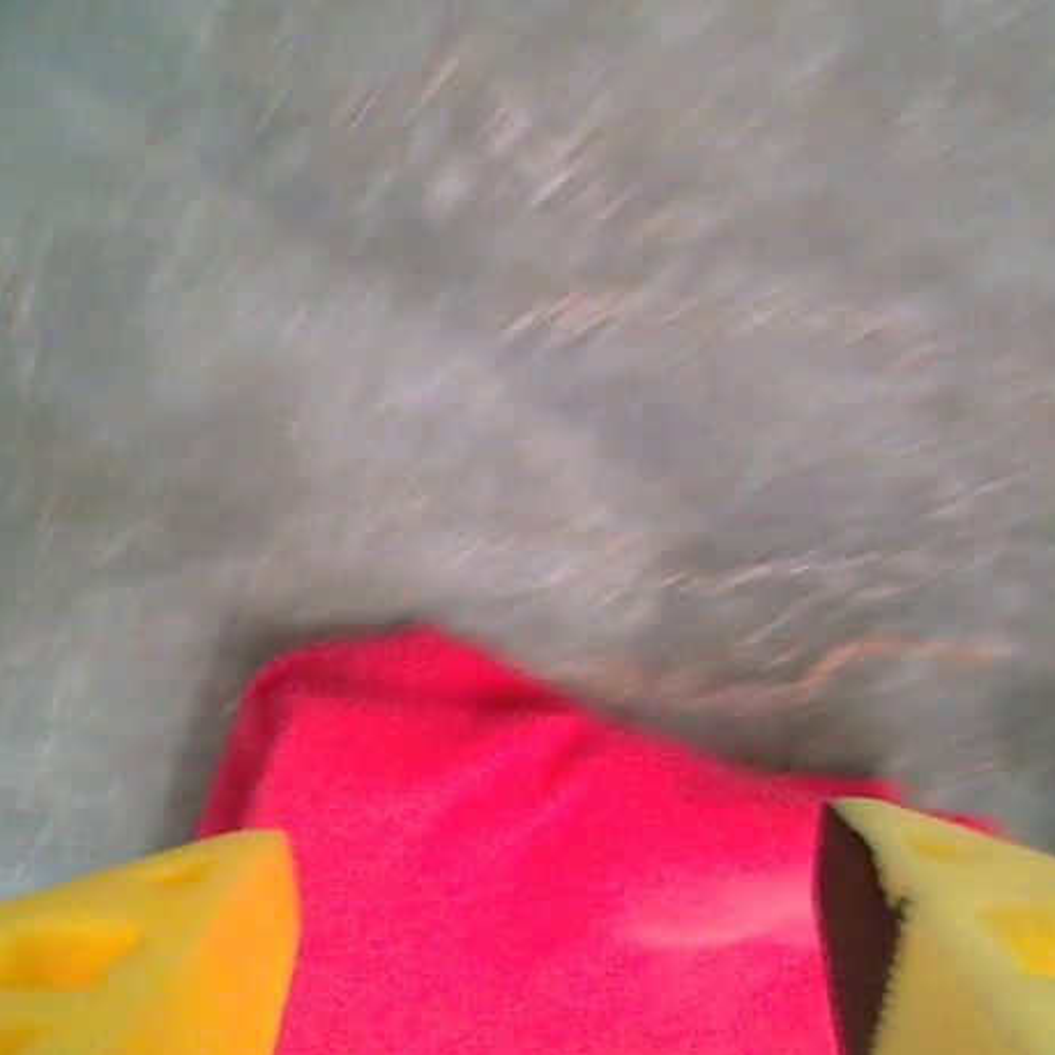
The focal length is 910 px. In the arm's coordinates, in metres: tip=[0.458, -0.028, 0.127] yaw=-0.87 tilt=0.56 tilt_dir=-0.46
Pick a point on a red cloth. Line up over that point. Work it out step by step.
Red cloth: pixel (537, 883)
Going straight down, the gripper lands at: (284, 574)
Offset right in the image ≈ 0.046 m
Offset up in the image ≈ -0.076 m
Image right, in the arm's axes = (cos(yaw), sin(yaw)) = (cos(-0.87), sin(-0.87)) = (0.645, -0.764)
Image up, in the arm's axes = (-sin(yaw), cos(yaw)) = (0.764, 0.645)
Move = offset right × image right + offset up × image up = 0.046 × (0.645, -0.764) + (-0.076) × (0.764, 0.645) = (-0.028, -0.084) m
Target = tip + move = (0.458, -0.028) + (-0.028, -0.084) = (0.430, -0.112) m
Length of the move = √((-0.028)² + (-0.084)²) = 0.089 m
Lined up before moving (within 0.02 m)? 0.089 ≥ 0.02, so no
